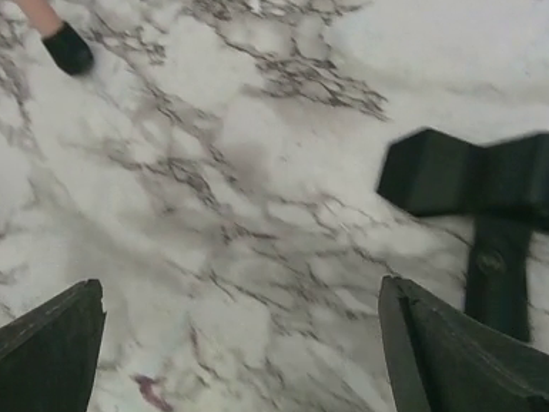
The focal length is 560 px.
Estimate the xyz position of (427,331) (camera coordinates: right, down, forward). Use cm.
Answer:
(3.1, 2.5, 11.3)

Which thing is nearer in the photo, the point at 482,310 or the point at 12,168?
the point at 482,310

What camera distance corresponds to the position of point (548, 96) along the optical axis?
23.4 cm

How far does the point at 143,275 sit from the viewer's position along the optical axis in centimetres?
27.9

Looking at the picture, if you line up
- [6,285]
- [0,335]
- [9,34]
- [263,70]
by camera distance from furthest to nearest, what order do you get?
1. [9,34]
2. [6,285]
3. [263,70]
4. [0,335]

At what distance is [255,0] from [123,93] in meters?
0.086

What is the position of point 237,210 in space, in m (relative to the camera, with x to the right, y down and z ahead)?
(-0.018, 0.002, 0.269)

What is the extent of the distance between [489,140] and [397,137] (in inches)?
1.52

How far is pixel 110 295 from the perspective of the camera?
0.929ft

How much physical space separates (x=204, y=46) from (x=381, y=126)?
103 mm

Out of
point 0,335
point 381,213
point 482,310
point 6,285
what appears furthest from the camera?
point 6,285

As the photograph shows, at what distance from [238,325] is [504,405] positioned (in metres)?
0.191

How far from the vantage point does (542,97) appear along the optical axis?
9.23 inches

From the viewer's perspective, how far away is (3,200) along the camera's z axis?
1.035 feet

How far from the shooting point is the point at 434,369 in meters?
0.109

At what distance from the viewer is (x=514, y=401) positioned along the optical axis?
0.242ft

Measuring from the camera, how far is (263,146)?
270mm

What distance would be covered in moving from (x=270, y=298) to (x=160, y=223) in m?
0.069

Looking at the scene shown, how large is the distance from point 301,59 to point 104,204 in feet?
0.413

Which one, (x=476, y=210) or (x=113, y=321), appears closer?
(x=476, y=210)

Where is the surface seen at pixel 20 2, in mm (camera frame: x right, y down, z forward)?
(-127, -102, 278)

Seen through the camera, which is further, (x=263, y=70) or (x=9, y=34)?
(x=9, y=34)

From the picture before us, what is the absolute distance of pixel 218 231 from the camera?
0.270m
